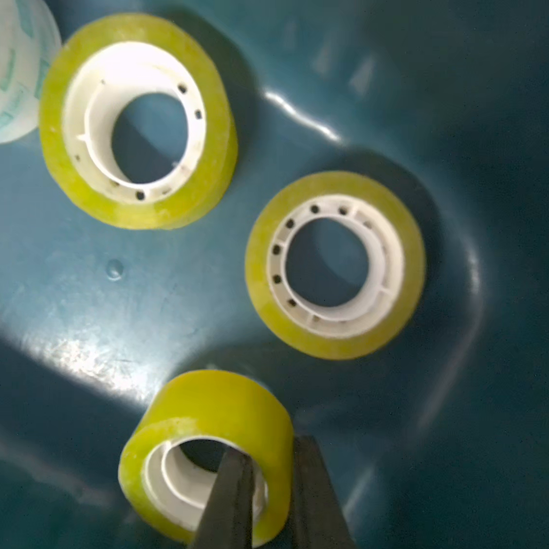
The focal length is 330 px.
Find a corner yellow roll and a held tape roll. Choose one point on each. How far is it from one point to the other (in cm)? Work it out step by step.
Corner yellow roll: pixel (411, 283), depth ≈ 8.9 cm
Held tape roll: pixel (214, 410), depth ≈ 8.5 cm
Difference across the image ≈ 6.1 cm
Depth difference = 8.9 − 8.5 = 0.4 cm
Straight-line distance = √(difference across the image² + depth difference²) = √(6.1² + 0.4²) = 6.1 cm
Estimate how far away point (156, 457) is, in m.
0.090
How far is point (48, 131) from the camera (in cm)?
8.3
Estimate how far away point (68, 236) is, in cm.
10.4
